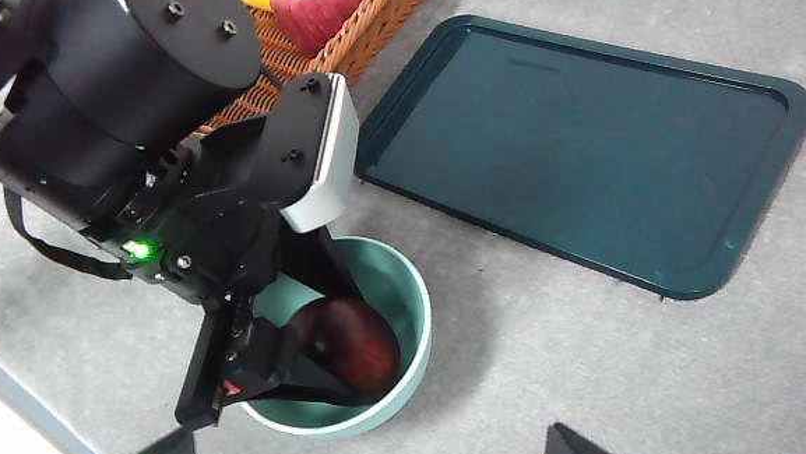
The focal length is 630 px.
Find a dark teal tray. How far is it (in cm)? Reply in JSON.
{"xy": [583, 144], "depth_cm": 41.1}
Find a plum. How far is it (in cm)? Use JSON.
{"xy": [356, 345], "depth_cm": 32.8}
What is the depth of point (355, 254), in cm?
36.2
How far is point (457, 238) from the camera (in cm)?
41.2
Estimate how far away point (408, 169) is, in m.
0.447
